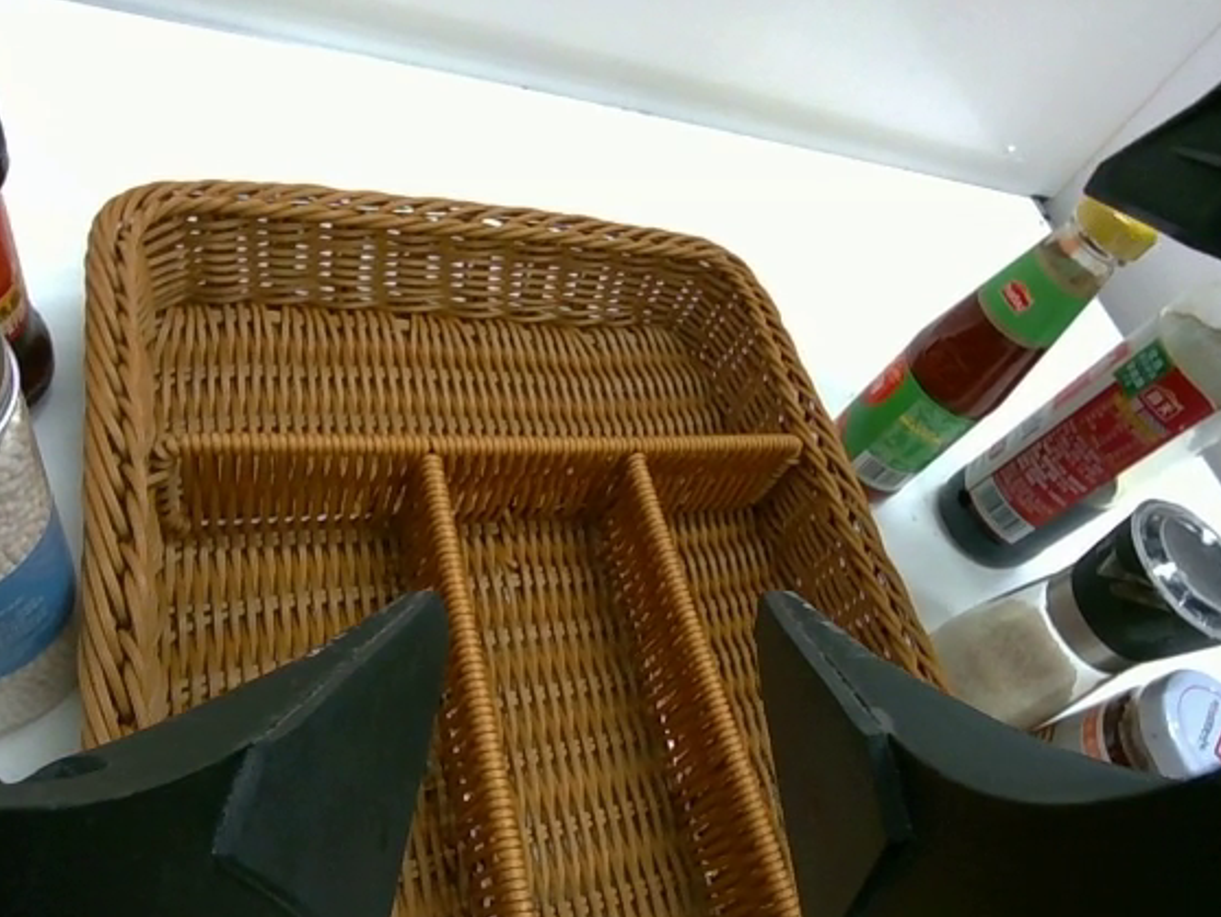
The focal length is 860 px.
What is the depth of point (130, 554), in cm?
24.6
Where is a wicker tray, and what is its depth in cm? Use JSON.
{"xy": [541, 416], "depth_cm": 40.3}
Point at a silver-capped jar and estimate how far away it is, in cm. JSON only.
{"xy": [7, 563], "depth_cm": 20.2}
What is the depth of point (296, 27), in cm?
50.0
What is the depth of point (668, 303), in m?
0.446
